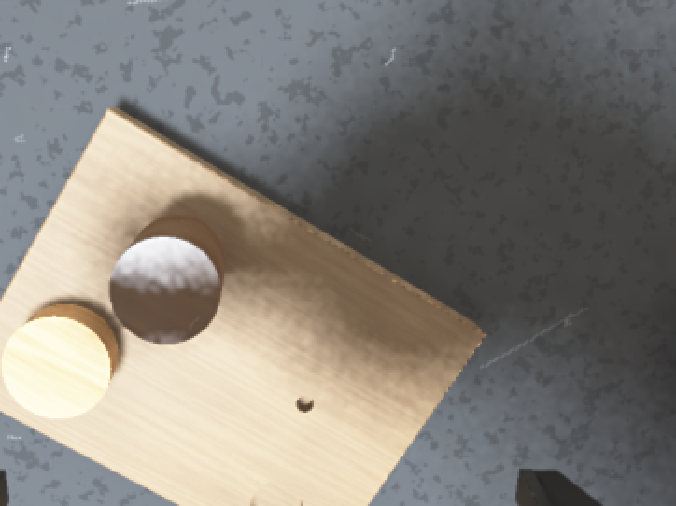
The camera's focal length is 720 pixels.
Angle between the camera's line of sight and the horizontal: 75°
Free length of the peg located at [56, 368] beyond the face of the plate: 1.1 centimeters
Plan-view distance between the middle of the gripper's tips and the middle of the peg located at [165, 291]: 3.1 centimeters
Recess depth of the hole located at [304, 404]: 0.5 centimeters
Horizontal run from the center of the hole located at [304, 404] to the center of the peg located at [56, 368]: 6.7 centimeters
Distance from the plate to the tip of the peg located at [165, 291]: 2.9 centimeters
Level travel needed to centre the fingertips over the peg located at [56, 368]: 5.3 centimeters
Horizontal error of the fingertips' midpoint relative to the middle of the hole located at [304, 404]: 2.4 centimeters
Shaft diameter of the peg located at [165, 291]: 2.5 centimeters
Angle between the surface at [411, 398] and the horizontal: 0°
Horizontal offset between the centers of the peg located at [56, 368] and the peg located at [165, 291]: 4.0 centimeters
